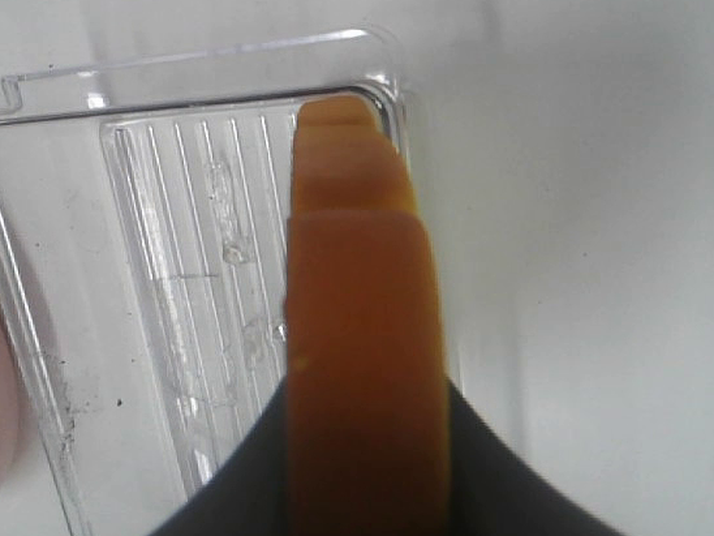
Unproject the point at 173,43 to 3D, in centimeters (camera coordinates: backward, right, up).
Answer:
(-21.3, -6.0, 7.4)

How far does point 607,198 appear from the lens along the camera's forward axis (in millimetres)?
183

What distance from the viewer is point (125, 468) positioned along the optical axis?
0.29 m

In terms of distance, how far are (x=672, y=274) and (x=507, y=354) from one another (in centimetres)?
5.4

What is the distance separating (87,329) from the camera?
10.62 inches

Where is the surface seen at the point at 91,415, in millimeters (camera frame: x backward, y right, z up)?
(-287, -116, -64)

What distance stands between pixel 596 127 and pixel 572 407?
0.287 ft

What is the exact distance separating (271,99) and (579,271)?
4.28 inches

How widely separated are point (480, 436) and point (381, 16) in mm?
136

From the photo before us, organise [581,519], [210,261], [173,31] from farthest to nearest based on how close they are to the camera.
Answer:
[210,261], [173,31], [581,519]

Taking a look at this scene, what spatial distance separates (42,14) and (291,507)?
0.21 meters

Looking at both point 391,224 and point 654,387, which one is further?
point 654,387

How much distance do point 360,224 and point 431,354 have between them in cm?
1.9

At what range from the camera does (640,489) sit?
0.21 metres

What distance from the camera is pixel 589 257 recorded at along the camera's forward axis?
19.0cm

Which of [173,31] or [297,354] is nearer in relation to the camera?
[297,354]

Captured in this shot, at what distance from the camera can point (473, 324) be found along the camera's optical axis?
0.689 feet

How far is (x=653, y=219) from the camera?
0.18m

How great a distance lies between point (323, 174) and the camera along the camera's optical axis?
100 millimetres

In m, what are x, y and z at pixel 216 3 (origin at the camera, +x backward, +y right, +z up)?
(-0.203, -0.044, 0.083)

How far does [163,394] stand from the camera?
0.858 feet

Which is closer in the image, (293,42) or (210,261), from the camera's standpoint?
(293,42)

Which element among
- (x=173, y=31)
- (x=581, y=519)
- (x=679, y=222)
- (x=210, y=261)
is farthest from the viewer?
(x=210, y=261)
